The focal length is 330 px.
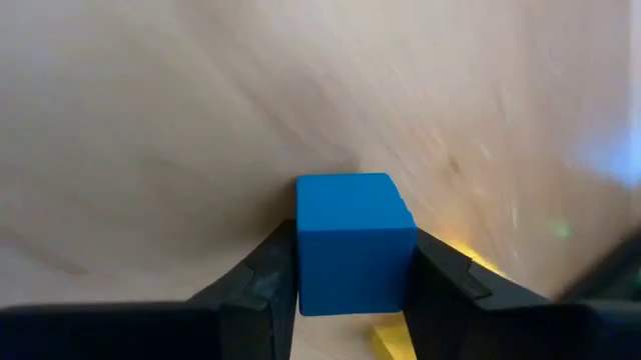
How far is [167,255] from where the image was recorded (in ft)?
0.318

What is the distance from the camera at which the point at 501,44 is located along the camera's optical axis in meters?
0.110

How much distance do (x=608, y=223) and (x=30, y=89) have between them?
11.07 inches

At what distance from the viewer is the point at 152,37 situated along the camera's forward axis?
0.237 ft

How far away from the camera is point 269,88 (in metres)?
0.087

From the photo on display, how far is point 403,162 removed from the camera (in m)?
0.116

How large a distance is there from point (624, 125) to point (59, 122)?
0.231 m

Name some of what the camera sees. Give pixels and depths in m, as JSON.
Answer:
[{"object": "blue cube", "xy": [353, 240], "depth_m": 0.080}]

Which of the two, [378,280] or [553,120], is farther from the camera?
[553,120]

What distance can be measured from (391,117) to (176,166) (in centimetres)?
6.7

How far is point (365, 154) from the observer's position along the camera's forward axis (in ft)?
0.355

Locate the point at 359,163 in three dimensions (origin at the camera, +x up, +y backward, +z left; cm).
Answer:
(0.6, -10.9, -1.3)

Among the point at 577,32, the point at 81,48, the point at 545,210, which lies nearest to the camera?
the point at 81,48

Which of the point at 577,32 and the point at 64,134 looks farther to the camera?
the point at 577,32

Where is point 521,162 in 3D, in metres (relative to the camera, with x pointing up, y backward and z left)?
(0.008, -0.143, -0.090)

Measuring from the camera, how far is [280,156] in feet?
0.318

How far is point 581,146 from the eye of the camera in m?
0.155

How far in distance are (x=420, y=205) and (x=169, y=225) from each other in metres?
0.091
